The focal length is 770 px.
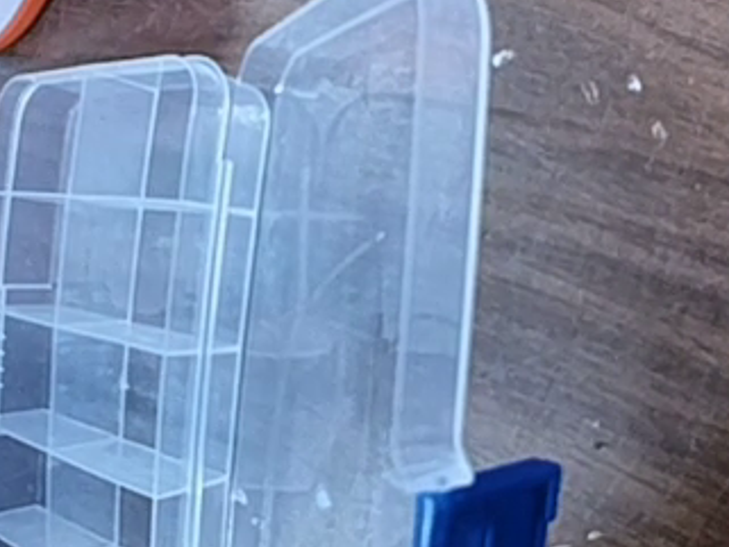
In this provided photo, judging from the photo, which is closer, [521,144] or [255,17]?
[521,144]

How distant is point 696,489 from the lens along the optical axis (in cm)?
9.8

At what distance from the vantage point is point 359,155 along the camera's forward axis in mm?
119

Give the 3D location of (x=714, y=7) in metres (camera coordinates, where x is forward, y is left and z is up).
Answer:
(0.099, -0.050, 0.039)

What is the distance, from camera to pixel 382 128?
117 millimetres

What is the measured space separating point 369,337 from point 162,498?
5.0 centimetres

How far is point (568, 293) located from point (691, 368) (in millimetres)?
21

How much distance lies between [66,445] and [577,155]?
113 mm

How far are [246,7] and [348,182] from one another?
0.160 feet

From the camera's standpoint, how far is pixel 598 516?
0.105 metres

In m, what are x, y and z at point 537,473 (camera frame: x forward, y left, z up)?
(0.076, -0.018, -0.020)

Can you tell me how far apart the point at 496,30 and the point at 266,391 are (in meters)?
0.070

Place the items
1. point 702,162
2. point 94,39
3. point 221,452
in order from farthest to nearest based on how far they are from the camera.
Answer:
point 94,39 → point 221,452 → point 702,162

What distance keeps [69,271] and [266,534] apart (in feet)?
0.230

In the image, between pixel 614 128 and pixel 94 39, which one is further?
pixel 94 39

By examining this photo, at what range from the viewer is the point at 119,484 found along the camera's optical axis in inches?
5.37

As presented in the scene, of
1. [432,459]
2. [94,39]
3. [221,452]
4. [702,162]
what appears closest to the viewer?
[432,459]

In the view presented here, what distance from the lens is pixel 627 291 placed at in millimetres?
105

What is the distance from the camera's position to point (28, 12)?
175 mm

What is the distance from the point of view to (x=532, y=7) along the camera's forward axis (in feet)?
0.373

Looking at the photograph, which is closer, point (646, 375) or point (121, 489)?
point (646, 375)

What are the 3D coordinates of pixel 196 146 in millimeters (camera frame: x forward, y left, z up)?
(133, 29, 23)

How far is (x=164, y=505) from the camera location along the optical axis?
13.0 cm
